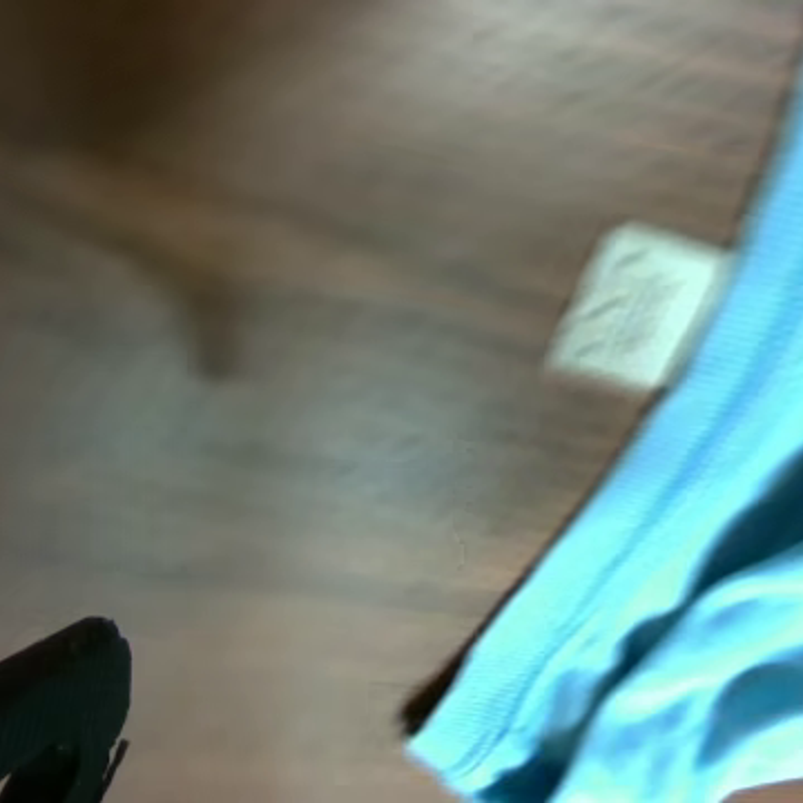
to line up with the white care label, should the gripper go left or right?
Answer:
right
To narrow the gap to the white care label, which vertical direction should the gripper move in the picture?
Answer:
up
